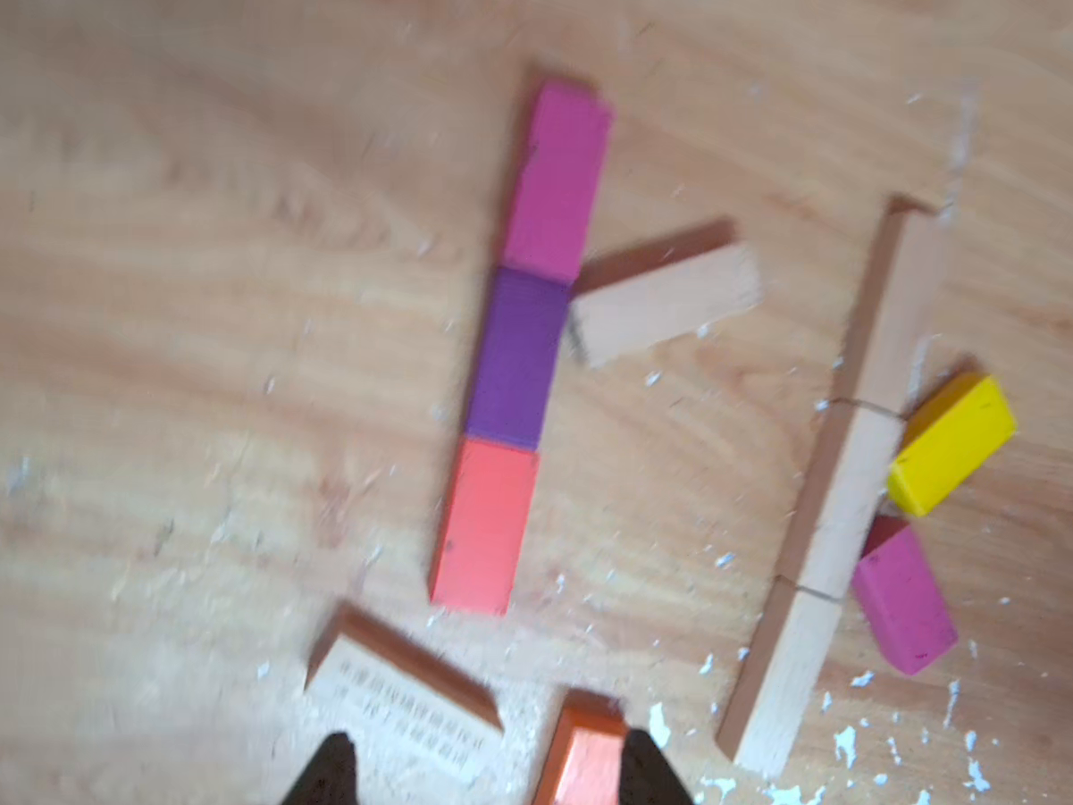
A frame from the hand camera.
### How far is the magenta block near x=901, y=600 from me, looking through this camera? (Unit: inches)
10.2 inches

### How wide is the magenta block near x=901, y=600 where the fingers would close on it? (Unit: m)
0.033 metres

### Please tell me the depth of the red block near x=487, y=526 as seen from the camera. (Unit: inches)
8.8 inches

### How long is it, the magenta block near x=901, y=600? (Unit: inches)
2.5 inches

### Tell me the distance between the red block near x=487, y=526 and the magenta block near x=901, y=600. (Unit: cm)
18.6 centimetres

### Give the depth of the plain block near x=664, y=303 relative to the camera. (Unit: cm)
22.7 centimetres

